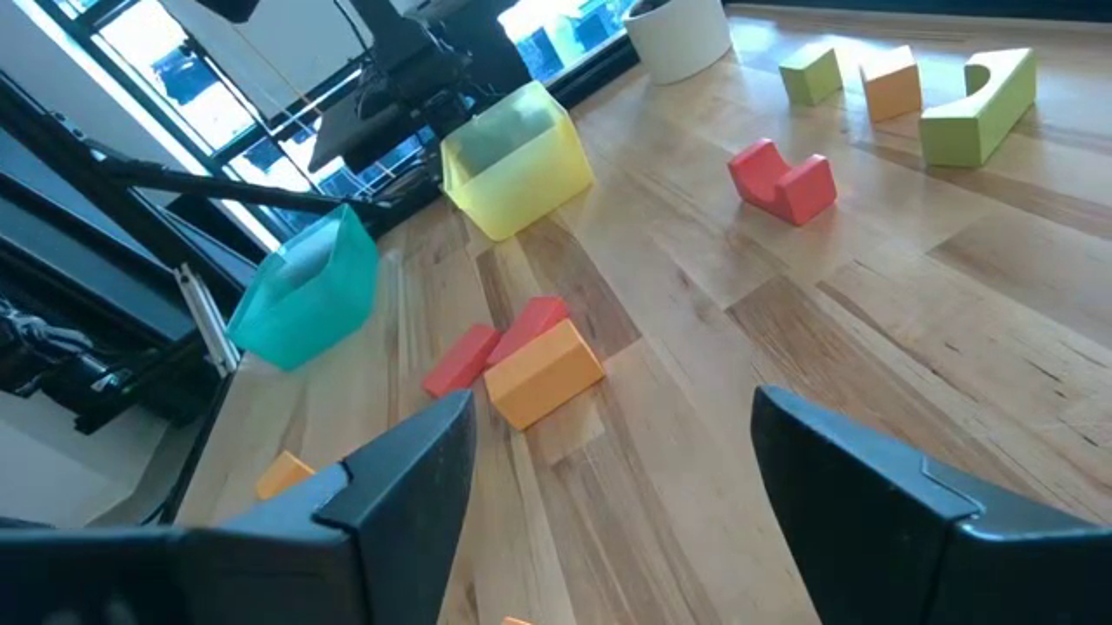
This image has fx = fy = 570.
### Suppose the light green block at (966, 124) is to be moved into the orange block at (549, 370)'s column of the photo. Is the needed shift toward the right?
no

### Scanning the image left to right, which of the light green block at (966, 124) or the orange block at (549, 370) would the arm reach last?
the light green block

